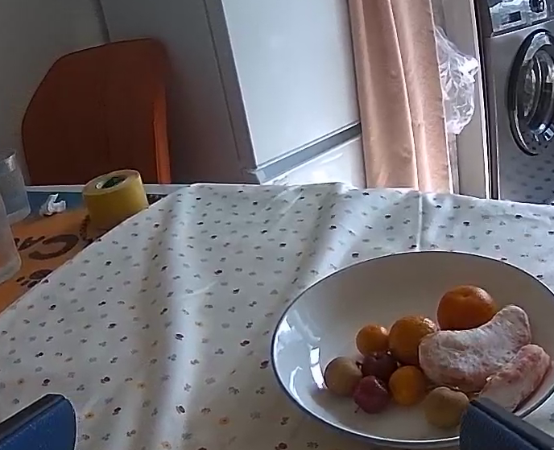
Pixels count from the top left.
Who is nearer to the camera, point (x=539, y=80) or point (x=379, y=82)? Point (x=379, y=82).
Could you work out the distance between point (x=386, y=377) and point (x=103, y=446), in cm? 20 cm.
what is distance between point (x=344, y=68) and point (x=379, y=82)
(Unit: cm) 9 cm.
Point (x=344, y=68) is how far from the camera, in cm? 138 cm.
